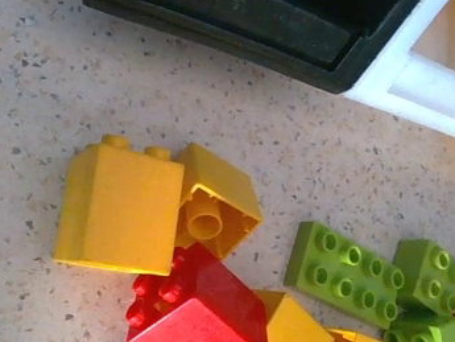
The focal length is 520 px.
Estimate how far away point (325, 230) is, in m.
0.235
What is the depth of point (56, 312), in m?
0.182
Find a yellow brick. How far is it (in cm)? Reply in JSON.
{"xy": [121, 194], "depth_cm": 16.5}
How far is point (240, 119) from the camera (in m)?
0.230
